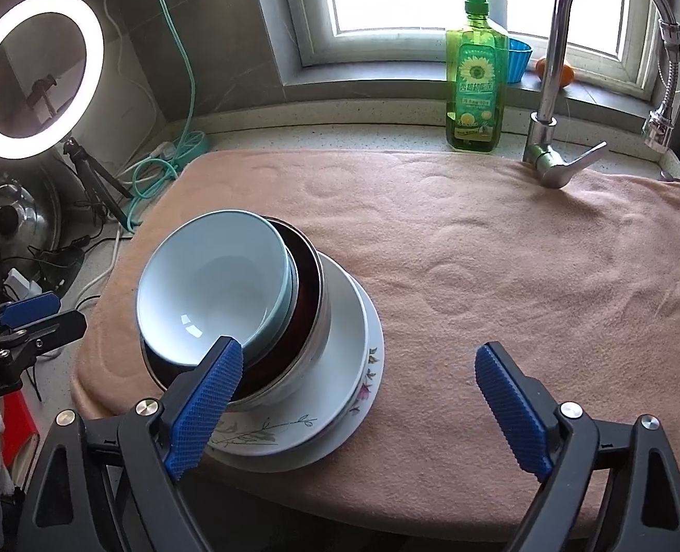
1. Depth to pixel (x=530, y=27), please. Answer in centimeters. A rough figure will do. Leave out the unit.
40
2. How far away from the viewer does pixel (x=329, y=501) sit? Answer in centimeters. A rough figure will do. Leave out the unit.
20
3. Tell me if pixel (x=606, y=127) is farther away than pixel (x=387, y=1).
no
4. What's the distance between pixel (x=224, y=483) and pixel (x=329, y=501)? Answer in centimeters. A rough figure will do. Leave out the unit.
10
